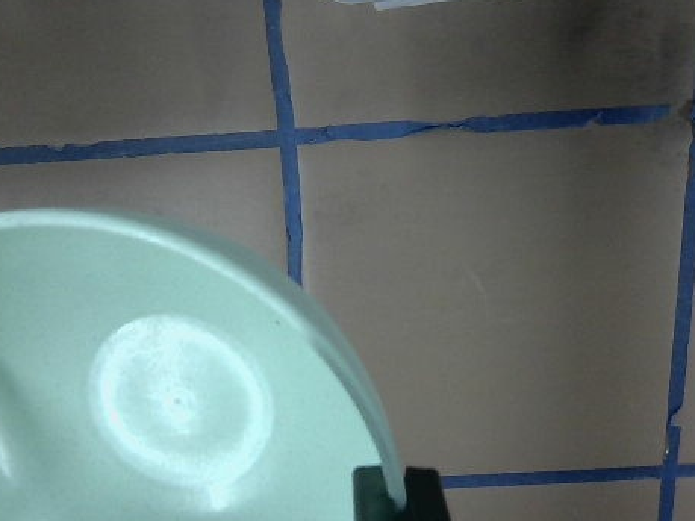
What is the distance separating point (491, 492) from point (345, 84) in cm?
28.7

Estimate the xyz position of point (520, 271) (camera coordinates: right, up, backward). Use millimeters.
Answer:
(105, -7, -427)

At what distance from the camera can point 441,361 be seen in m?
0.45

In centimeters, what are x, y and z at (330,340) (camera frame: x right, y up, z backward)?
(-0.3, -1.7, -14.6)

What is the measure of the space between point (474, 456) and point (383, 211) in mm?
179

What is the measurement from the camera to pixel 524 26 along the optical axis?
0.39m

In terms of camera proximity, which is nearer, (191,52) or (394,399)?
(191,52)

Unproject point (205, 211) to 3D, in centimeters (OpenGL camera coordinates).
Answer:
(-8.5, 3.0, -41.9)

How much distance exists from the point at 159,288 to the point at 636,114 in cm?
31.7

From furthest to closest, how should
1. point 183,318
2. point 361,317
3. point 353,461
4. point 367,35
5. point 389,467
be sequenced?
point 361,317, point 367,35, point 183,318, point 353,461, point 389,467

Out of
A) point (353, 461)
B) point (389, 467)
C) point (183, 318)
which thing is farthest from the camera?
point (183, 318)

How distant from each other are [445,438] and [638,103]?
23.9 cm

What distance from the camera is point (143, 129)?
40.6cm

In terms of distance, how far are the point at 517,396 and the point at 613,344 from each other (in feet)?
0.23

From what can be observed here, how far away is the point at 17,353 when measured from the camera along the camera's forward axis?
0.19m

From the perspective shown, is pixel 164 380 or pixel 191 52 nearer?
pixel 164 380

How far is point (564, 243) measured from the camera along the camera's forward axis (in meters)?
0.42

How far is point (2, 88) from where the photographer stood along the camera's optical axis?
40.0 centimetres

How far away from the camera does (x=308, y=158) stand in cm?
40.9

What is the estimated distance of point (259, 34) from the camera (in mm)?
389

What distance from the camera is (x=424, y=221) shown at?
16.47 inches

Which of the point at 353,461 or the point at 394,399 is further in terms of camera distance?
the point at 394,399

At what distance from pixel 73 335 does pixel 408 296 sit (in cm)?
26.7
